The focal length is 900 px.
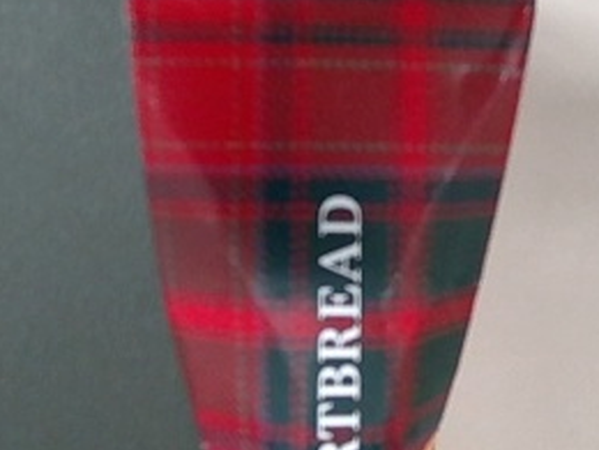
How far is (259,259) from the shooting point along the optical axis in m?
0.09

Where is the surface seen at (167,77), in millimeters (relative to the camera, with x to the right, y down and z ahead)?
(-13, -14, 89)

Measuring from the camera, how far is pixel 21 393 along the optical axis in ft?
0.81

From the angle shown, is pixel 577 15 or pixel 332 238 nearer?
pixel 332 238

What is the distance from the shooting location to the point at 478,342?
0.24 meters

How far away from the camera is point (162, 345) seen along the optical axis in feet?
0.80

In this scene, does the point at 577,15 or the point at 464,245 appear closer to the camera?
the point at 464,245

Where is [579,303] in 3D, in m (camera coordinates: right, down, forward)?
(0.077, 0.021, 0.238)

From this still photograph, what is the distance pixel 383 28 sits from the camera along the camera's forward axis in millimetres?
87

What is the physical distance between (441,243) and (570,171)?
0.15 m

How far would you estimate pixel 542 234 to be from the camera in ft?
0.77

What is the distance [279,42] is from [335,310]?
2.7cm

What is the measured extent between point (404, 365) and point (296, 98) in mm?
30

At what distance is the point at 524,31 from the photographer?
92 millimetres

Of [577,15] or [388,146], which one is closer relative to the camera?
[388,146]

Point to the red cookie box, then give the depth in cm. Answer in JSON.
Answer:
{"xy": [325, 280], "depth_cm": 8.9}

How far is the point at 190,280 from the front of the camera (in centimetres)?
9.3
